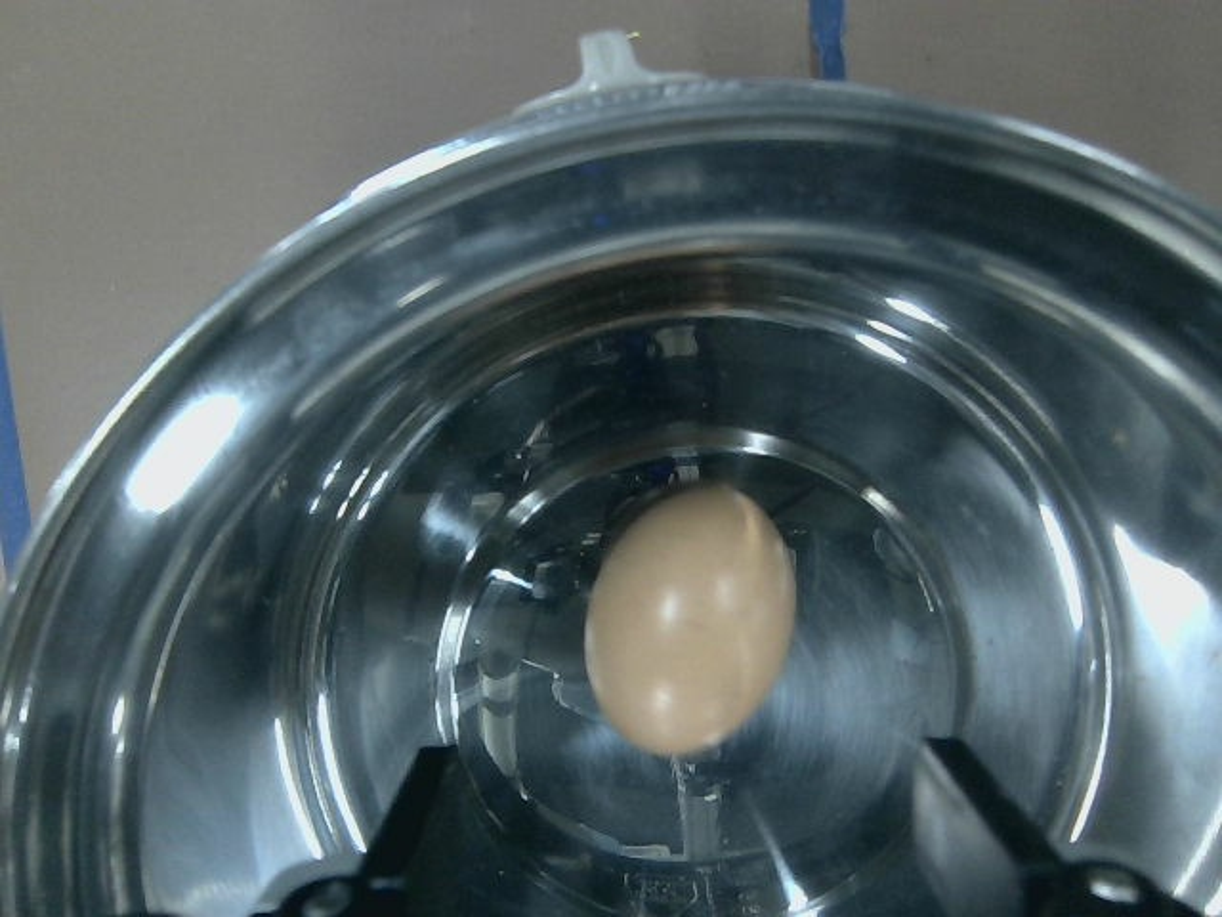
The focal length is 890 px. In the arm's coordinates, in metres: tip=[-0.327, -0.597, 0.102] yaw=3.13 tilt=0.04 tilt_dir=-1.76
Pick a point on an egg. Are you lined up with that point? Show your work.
Egg: pixel (694, 597)
Spot straight below the gripper: (673, 712)
Error right in the picture ≈ 0.006 m
Error up in the picture ≈ 0.024 m
Picture right, in the arm's axes = (cos(yaw), sin(yaw)) = (cos(3.13), sin(3.13)) = (-1.000, 0.012)
Picture up, in the arm's axes = (-sin(yaw), cos(yaw)) = (-0.012, -1.000)
Move = error right * picture right + error up * picture up = 0.006 * (-1.000, 0.012) + 0.024 * (-0.012, -1.000) = (-0.006, -0.024) m
New position = tip + move = (-0.327, -0.597) + (-0.006, -0.024) = (-0.333, -0.621) m
Distance to move = sqrt((-0.006)^2 + (-0.024)^2) = 0.025 m
Lined up (within 0.02 m)? 0.025 >= 0.02, so no
